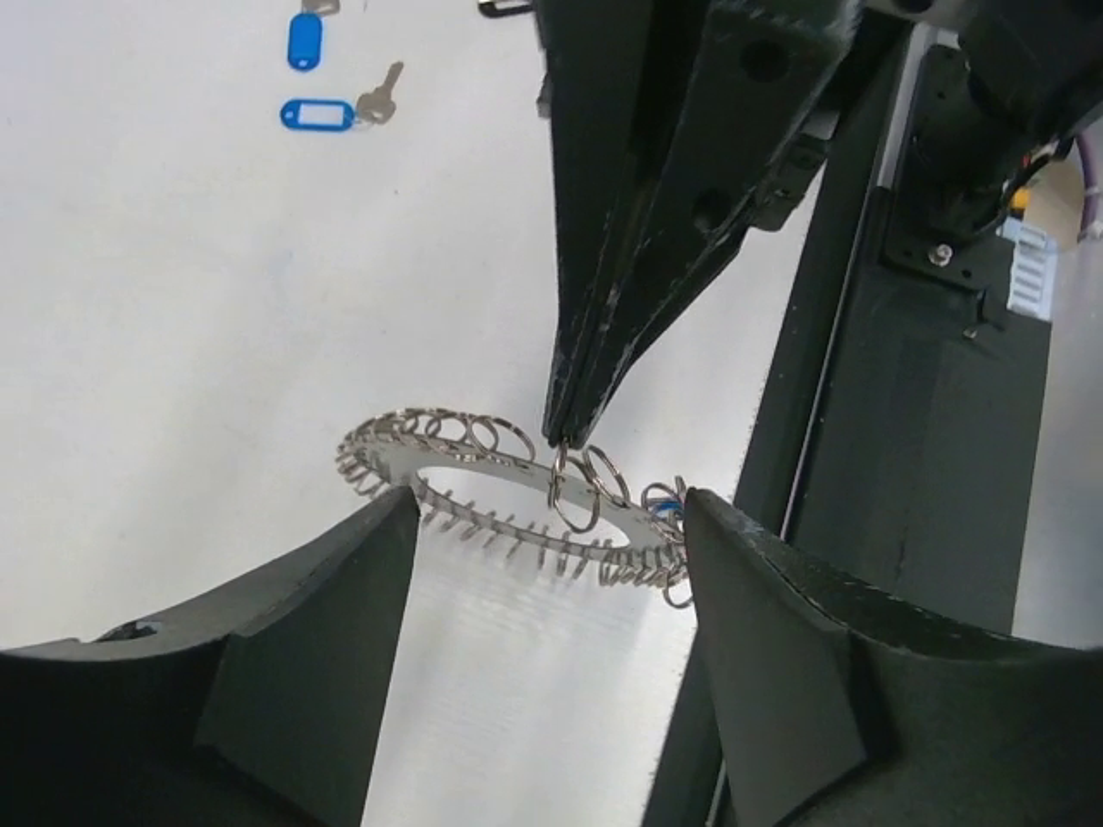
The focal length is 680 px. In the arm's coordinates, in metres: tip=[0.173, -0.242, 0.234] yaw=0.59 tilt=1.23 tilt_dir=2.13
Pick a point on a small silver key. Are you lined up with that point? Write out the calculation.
Small silver key: at (376, 107)
Spot straight below the gripper: (518, 595)
Error right in the image: about -0.100 m
Error up in the image: about 0.314 m
Image right, in the arm's axes = (cos(yaw), sin(yaw)) = (cos(0.59), sin(0.59)) = (0.831, 0.556)
Image up, in the arm's axes = (-sin(yaw), cos(yaw)) = (-0.556, 0.831)
Move = error right * image right + error up * image up = -0.100 * (0.831, 0.556) + 0.314 * (-0.556, 0.831) = (-0.258, 0.205) m
Goal = tip + move = (0.173, -0.242) + (-0.258, 0.205) = (-0.085, -0.037) m
Length of the move = sqrt((-0.258)^2 + 0.205^2) = 0.330 m
Lined up (within 0.02 m)? 0.330 >= 0.02, so no
